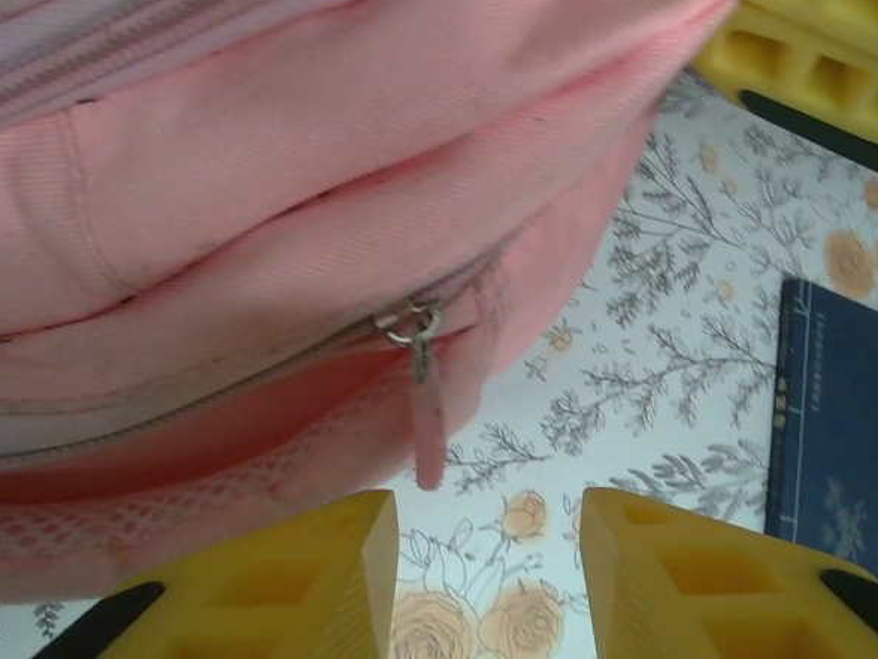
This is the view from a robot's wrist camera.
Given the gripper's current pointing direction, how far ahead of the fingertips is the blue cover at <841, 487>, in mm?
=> 140 mm
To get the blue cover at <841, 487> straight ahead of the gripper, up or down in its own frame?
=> down
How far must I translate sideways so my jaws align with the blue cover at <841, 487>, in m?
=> 0.170 m right
